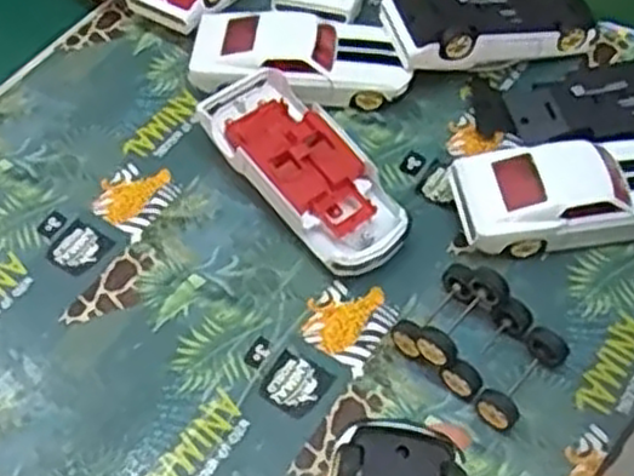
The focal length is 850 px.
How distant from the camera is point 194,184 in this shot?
1.563 feet

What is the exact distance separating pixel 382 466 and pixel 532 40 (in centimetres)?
29.0

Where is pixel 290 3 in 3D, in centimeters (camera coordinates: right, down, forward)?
(-1.7, -14.6, 52.9)

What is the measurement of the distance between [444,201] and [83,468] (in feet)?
0.762

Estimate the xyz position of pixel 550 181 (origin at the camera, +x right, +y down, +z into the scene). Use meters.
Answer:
(0.118, -0.029, 0.432)

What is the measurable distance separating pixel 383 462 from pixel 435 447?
0.022 metres

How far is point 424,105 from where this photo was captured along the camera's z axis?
512mm

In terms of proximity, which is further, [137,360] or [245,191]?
[245,191]

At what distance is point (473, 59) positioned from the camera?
50.1cm

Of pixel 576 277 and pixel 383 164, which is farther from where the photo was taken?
pixel 383 164

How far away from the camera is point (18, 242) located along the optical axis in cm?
45.7

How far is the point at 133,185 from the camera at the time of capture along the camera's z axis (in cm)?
47.7

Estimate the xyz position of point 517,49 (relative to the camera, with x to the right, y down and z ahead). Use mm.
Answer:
(118, -111, 505)

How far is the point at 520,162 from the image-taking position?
44.5 centimetres

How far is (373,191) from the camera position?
1.480ft

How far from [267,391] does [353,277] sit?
0.245ft

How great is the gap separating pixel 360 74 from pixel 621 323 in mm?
200

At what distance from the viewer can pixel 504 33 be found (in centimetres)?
49.5

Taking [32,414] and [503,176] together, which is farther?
[503,176]

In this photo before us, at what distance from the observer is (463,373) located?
15.50 inches

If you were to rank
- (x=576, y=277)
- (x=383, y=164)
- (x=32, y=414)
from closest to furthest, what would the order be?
(x=32, y=414)
(x=576, y=277)
(x=383, y=164)

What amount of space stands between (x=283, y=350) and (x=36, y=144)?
0.200m

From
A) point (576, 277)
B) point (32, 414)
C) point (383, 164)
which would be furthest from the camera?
point (383, 164)
